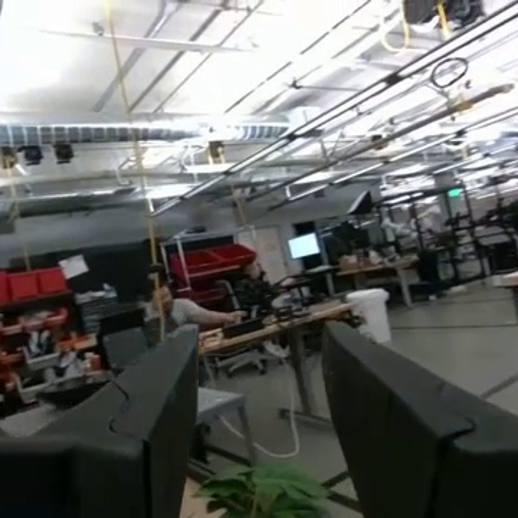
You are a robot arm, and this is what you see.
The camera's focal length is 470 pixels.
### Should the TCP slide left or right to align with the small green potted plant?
right

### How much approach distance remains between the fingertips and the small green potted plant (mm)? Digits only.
174

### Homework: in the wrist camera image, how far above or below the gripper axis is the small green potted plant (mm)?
233 down

